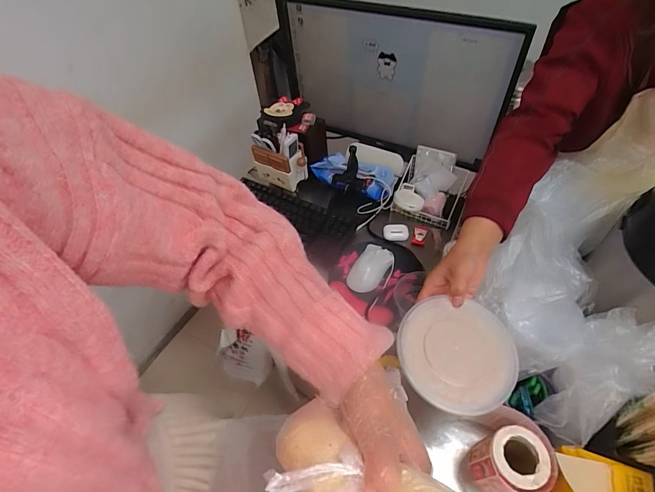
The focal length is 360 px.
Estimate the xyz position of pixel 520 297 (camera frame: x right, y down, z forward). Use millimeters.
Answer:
(301, 79, 554)

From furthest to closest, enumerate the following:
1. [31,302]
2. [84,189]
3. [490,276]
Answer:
[490,276], [84,189], [31,302]

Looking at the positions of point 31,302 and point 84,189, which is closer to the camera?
point 31,302

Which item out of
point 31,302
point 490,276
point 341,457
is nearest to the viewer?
point 31,302

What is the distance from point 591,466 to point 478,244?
31.8 cm

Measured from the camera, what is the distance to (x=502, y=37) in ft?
2.121

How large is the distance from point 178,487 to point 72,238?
371mm

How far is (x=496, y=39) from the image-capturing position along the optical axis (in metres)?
0.646

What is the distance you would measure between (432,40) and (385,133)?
37.7cm

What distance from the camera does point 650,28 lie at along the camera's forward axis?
0.584 meters

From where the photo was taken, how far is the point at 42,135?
20.2cm

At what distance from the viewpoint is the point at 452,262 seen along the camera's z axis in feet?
1.644

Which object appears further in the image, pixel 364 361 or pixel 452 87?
pixel 452 87

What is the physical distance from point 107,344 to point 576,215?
749mm

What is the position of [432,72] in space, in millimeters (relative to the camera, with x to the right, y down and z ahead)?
(222, -368, 756)

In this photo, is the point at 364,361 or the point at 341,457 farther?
the point at 364,361

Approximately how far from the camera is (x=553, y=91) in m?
0.546

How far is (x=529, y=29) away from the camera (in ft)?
2.075

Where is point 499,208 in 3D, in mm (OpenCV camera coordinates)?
(259, -56, 536)

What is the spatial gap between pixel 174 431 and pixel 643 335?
65.5 centimetres

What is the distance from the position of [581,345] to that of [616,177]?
375 millimetres

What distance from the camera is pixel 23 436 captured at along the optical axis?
0.572 ft

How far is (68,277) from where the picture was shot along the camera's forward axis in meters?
0.204
